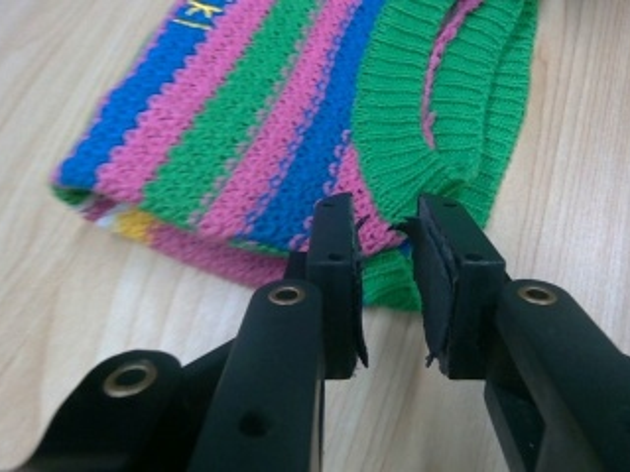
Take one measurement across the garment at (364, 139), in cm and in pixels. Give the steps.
True size ≈ 13.5 cm
Edges: (102, 102), (507, 160)
Apparent size = √((507 - 102)² + (160 - 102)²) = 409 px
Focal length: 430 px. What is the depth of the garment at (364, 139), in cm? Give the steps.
Depth = focal length × true size / apparent size = 430 × 13.5 / 409 = 14.2 cm
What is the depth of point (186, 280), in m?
0.14
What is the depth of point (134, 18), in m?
0.20
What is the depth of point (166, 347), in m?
0.13
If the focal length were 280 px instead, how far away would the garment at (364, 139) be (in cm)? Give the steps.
Depth = focal length × true size / apparent size = 280 × 13.5 / 409 = 9.2 cm
